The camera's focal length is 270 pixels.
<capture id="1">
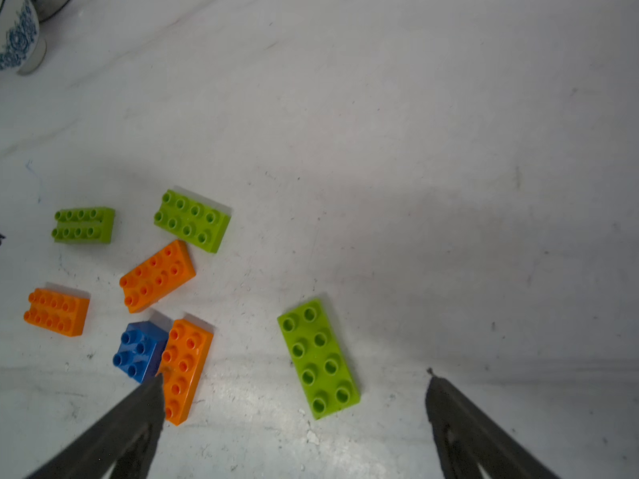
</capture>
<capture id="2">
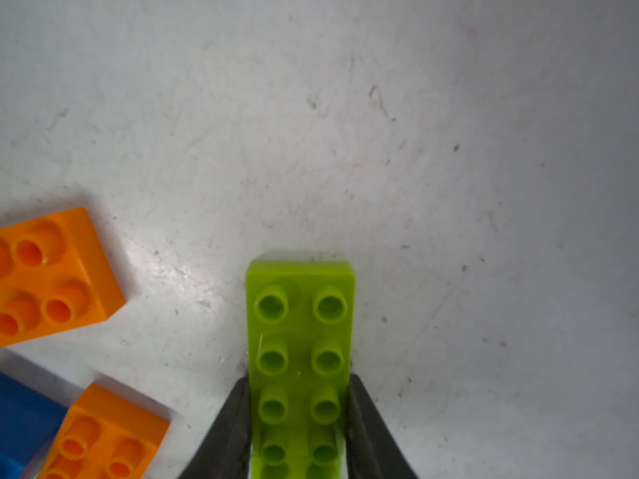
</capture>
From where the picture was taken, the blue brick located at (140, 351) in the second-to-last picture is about 19.7 centimeters away.
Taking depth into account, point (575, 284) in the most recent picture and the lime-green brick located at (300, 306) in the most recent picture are 9.0 centimeters apart.
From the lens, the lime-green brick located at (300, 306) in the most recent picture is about 7.6 centimeters away.
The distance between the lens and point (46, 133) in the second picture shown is 6.9 centimeters.
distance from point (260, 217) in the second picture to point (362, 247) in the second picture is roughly 3.2 centimeters
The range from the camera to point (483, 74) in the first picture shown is 19.3 centimeters.
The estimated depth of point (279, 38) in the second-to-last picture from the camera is 24.2 centimeters.
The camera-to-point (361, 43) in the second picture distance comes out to 7.2 centimeters.
